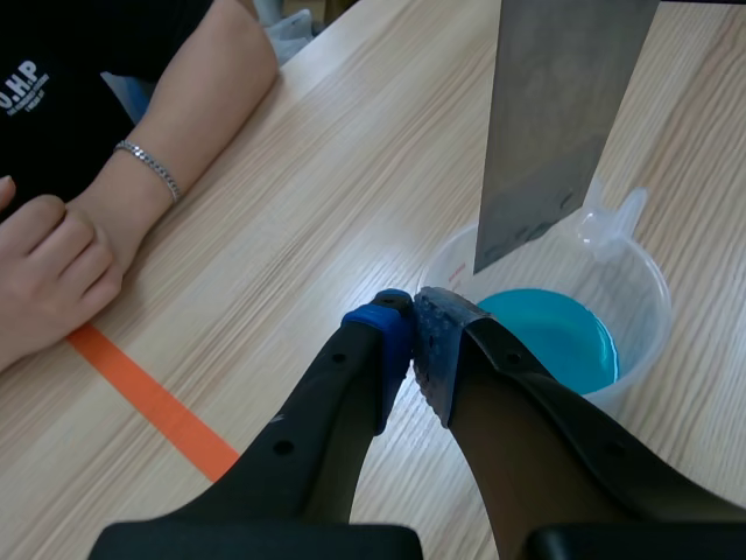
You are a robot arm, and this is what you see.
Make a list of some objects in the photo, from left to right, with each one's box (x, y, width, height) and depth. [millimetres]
- orange tape strip: [68, 324, 171, 158], 264 mm
- silver bracelet: [114, 140, 68, 63], 378 mm
- clear plastic measuring cup: [420, 181, 253, 234], 202 mm

